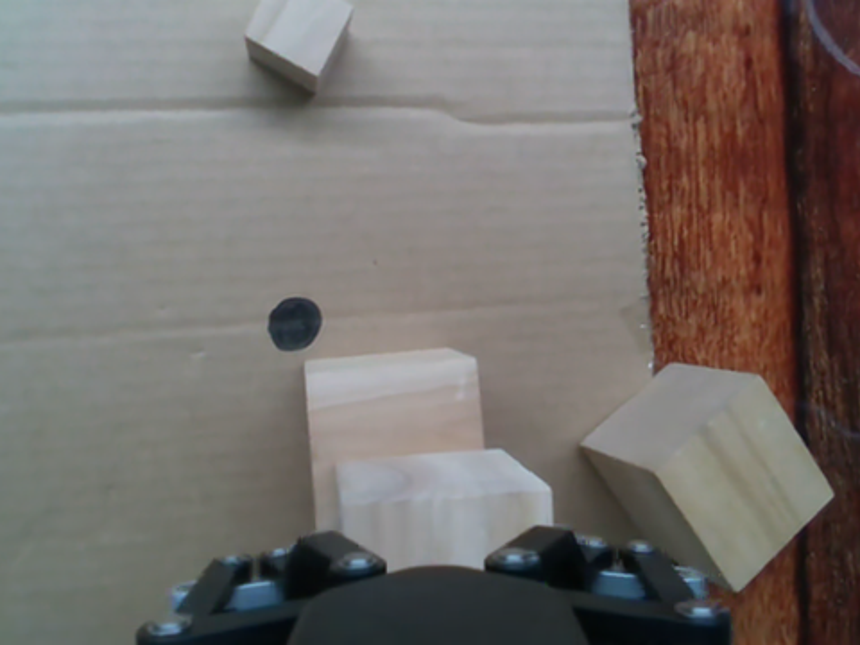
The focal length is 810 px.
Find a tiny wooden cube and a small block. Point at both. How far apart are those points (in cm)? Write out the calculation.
Tiny wooden cube: pixel (701, 457), depth ~ 30.3 cm
Small block: pixel (438, 507), depth ~ 22.4 cm
Difference across the image ~ 9.7 cm
Depth difference = 30.3 - 22.4 = 7.9 cm
Distance = sqrt(difference across the image**2 + depth difference**2) = sqrt(9.7**2 + 7.9**2) = 12.5 cm
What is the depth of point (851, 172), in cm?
38.5
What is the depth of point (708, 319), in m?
0.373
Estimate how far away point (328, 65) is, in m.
0.311
